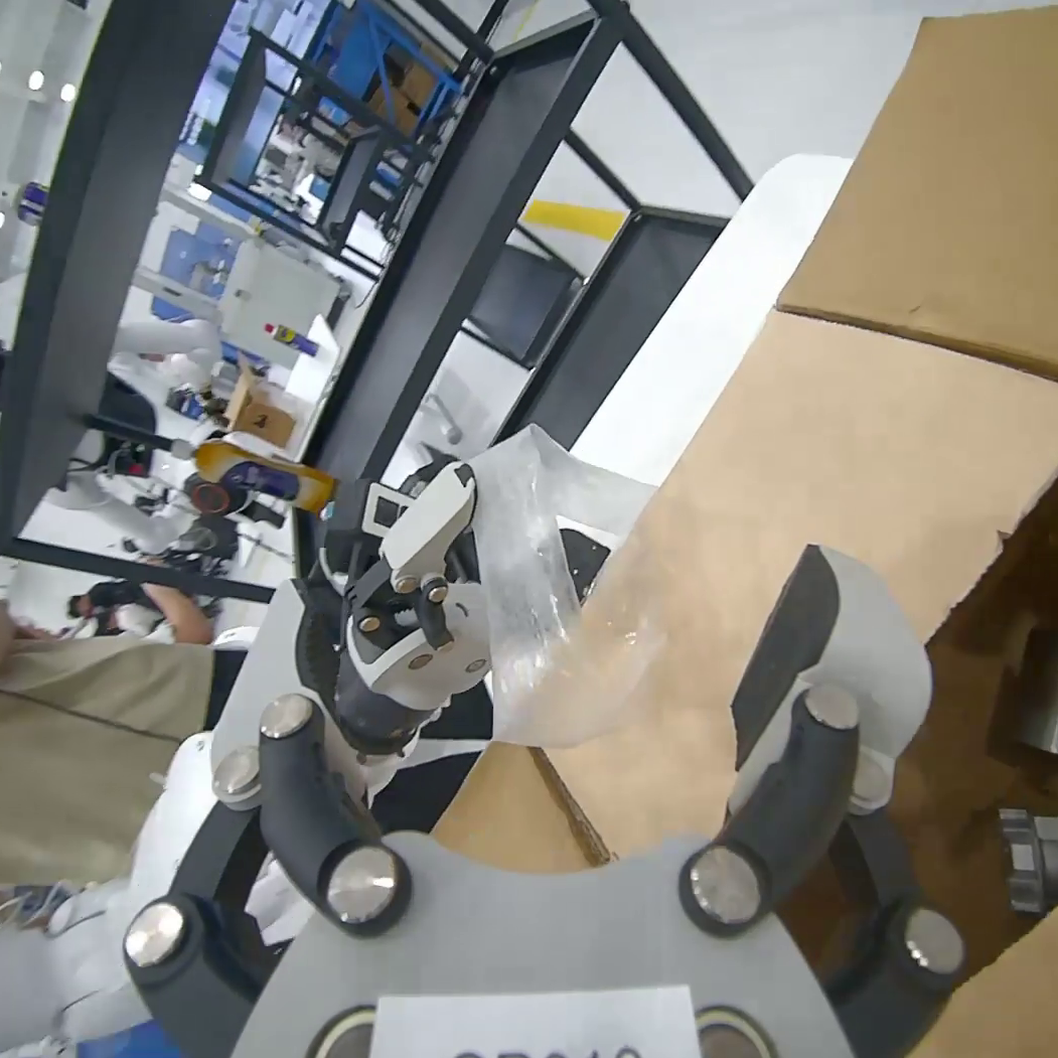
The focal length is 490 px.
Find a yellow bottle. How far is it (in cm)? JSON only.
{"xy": [221, 463], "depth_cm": 64.5}
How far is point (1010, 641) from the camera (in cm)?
23.5
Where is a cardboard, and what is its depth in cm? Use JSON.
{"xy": [1031, 204], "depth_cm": 13.4}
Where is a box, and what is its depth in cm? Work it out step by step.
Pixel: (253, 411)
Endpoints: (233, 394), (292, 414)
Size in pixels = √((292 − 233)² + (414 − 394)²) = 62 px
Real size ≈ 18.6 cm
Depth = focal length × real size ÷ size in pixels = 490 × 18.6 ÷ 62 = 147.0 cm
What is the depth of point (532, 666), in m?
0.18
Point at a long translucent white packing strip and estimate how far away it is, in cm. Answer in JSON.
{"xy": [530, 485], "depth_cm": 17.5}
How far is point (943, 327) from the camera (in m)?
0.15
